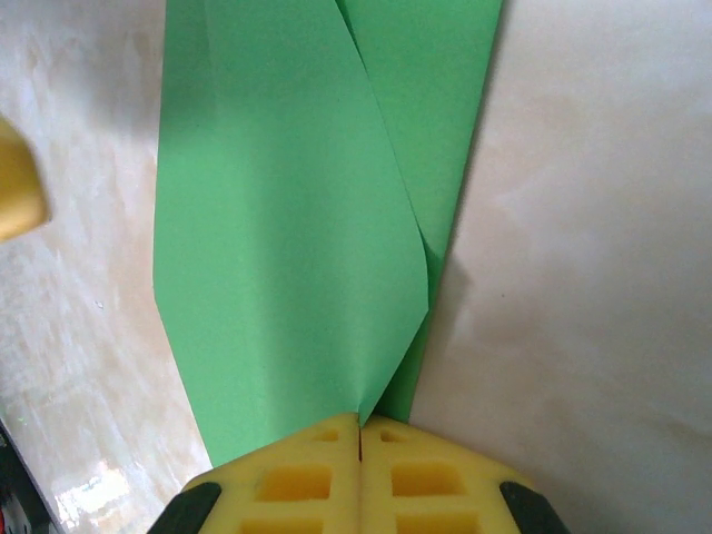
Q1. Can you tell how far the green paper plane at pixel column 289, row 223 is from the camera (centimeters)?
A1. The camera is 9.6 cm from the green paper plane at pixel column 289, row 223.

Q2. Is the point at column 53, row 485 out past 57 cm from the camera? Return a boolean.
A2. False

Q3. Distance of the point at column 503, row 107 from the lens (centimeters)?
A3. Estimated at 6.7 cm.

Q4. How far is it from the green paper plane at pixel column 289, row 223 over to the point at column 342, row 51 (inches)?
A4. Roughly 1.4 in in a straight line.

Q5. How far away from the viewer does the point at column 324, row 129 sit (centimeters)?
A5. The depth is 8.5 cm.

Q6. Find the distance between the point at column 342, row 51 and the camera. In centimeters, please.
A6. Around 8.0 cm.

